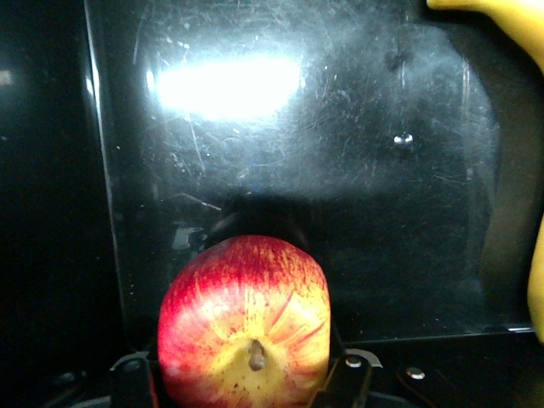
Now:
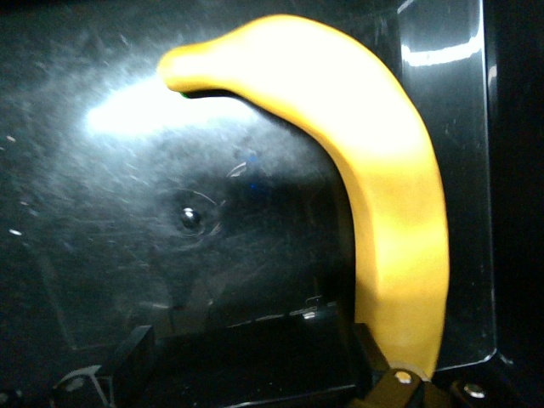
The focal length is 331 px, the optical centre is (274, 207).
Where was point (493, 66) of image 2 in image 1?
out of view
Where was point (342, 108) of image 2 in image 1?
out of view
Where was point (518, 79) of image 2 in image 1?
out of view
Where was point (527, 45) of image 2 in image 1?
out of view
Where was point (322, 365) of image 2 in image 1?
[490, 308]
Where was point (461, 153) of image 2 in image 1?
out of view
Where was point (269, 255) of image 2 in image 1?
[468, 190]
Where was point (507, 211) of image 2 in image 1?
out of view
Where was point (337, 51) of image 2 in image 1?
out of view
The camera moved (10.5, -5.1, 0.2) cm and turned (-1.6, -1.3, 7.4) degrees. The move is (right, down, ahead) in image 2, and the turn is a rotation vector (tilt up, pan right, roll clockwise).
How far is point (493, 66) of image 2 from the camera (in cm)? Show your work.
In image 1: out of view, so can't triangulate
Depth ≈ 14.9 cm
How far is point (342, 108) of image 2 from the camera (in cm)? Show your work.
In image 1: out of view, so can't triangulate
Depth ≈ 12.0 cm
